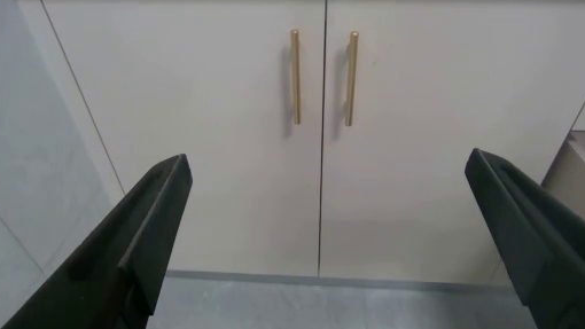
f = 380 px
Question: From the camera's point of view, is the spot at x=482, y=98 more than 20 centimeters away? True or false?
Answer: true

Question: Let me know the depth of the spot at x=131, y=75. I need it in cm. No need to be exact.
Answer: around 60 centimeters

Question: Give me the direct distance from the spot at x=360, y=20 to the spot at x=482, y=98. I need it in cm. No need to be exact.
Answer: around 23 centimeters

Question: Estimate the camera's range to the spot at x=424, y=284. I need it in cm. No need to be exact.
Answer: around 97 centimeters

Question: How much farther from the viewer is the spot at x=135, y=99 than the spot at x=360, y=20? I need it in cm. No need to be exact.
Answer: around 11 centimeters

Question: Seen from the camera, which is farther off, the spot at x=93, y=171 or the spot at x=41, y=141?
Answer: the spot at x=93, y=171

